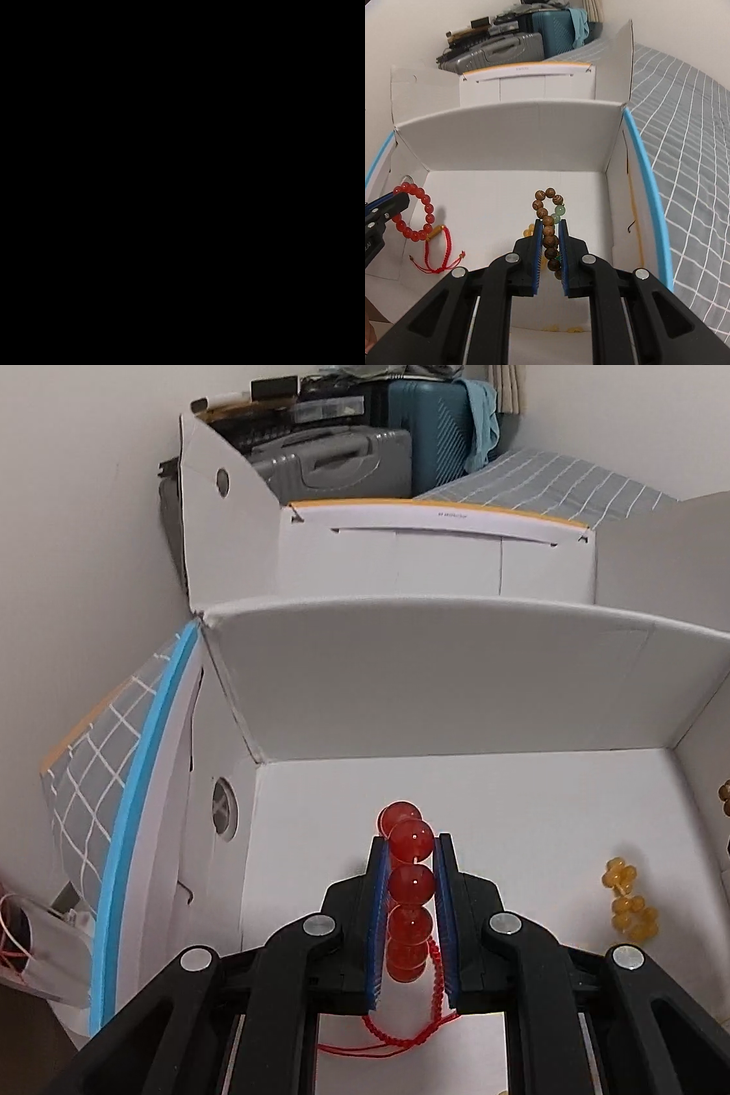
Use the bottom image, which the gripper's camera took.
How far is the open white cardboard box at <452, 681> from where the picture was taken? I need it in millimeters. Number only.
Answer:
209
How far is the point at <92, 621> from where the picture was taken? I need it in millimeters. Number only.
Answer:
595
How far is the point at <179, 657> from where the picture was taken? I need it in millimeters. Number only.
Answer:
155
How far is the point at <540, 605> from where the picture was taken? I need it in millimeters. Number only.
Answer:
172
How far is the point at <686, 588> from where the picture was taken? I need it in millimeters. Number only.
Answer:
229
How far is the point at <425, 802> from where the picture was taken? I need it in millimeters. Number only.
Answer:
241
